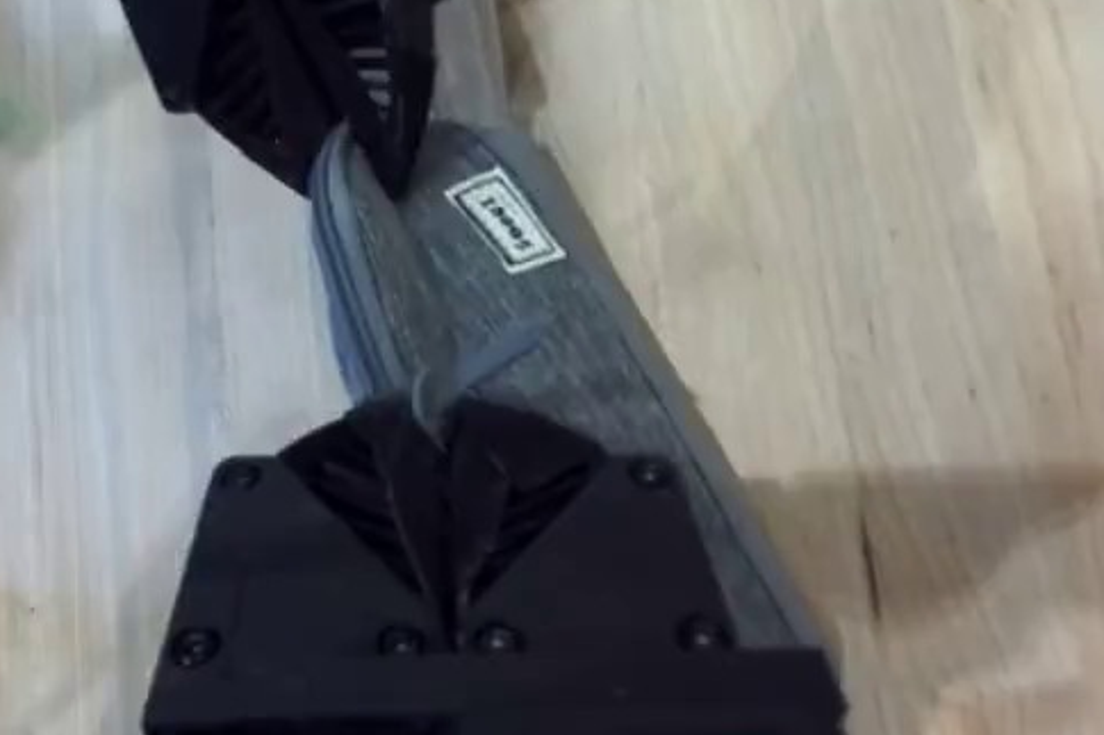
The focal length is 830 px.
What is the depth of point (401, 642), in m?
0.115
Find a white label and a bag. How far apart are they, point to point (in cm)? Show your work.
White label: at (504, 221), depth ~ 23.4 cm
Bag: at (579, 351), depth ~ 22.4 cm
Gap in the image plane ~ 4.1 cm
Depth gap = 23.4 - 22.4 = 1.0 cm
Distance = sqrt(gap in the image plane**2 + depth gap**2) = sqrt(4.1**2 + 1.0**2) = 4.2 cm
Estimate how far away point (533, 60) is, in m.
0.300
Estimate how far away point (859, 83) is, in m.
0.254
